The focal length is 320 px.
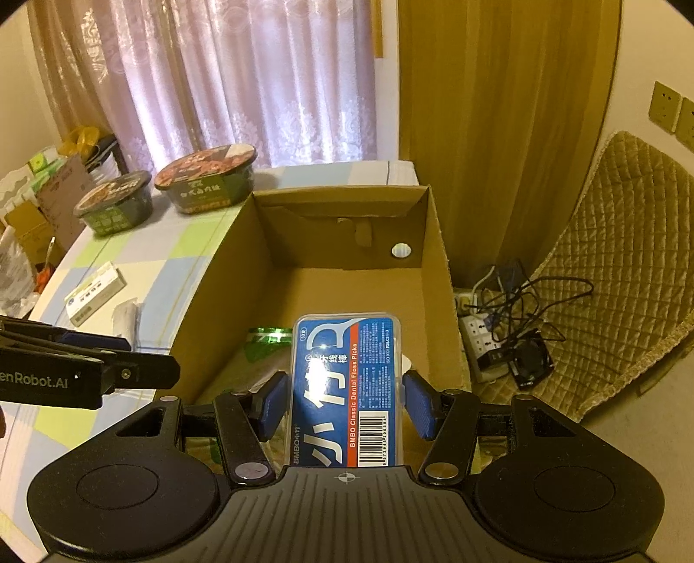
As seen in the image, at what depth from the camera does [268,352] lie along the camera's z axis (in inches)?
11.82

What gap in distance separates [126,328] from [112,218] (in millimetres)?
315

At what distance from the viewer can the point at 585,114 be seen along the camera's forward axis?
501 millimetres

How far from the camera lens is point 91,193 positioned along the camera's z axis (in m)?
0.546

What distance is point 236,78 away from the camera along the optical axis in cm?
118.0

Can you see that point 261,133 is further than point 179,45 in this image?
Yes

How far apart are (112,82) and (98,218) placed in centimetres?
126.5

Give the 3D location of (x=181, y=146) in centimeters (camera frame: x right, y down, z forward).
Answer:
(-83.6, -78.1, 135.9)

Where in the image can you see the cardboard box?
(434,268)

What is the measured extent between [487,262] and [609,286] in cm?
41.0

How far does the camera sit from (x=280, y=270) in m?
0.458

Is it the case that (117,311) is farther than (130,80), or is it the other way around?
(130,80)

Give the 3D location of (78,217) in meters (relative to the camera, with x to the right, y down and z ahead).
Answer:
(-0.579, -0.179, 0.508)

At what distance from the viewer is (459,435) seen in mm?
71

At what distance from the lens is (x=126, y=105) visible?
1.153 meters

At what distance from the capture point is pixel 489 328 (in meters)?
0.685

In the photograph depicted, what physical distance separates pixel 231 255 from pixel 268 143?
54.83 inches

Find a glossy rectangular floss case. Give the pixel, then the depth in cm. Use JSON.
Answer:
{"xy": [347, 390], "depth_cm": 13.2}

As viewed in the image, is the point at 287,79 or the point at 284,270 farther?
the point at 287,79
